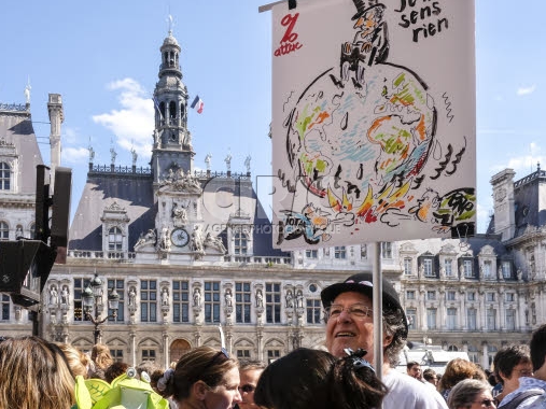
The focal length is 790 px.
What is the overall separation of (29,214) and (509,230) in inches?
1006

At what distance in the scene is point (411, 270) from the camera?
4092 centimetres

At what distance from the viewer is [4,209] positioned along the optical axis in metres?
34.9

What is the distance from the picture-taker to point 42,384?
3310 millimetres

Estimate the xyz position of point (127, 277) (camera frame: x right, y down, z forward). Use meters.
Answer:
(-6.47, 3.23, 35.23)

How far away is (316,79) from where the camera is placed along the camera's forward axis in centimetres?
406

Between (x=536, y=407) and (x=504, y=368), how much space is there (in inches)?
119

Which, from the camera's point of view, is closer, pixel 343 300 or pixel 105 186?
pixel 343 300

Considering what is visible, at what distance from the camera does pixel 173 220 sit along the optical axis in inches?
1424

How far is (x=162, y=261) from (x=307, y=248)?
32.0 meters

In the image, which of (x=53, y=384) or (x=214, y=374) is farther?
(x=214, y=374)

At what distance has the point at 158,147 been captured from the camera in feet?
125

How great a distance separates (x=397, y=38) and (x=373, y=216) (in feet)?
2.87

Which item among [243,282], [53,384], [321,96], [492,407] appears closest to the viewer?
[53,384]

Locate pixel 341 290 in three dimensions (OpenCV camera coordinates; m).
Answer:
(0.33, 0.41, 3.78)

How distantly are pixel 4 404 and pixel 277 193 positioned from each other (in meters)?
1.69

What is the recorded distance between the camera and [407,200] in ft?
12.1

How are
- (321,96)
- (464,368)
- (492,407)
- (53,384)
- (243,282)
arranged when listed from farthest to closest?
(243,282)
(464,368)
(492,407)
(321,96)
(53,384)

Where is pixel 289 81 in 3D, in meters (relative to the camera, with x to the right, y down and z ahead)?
(0.08, -0.64, 4.14)

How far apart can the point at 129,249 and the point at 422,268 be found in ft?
49.5

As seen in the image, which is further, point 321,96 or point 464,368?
point 464,368

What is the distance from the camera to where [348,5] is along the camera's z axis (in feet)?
13.2

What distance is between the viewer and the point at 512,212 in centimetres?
4446
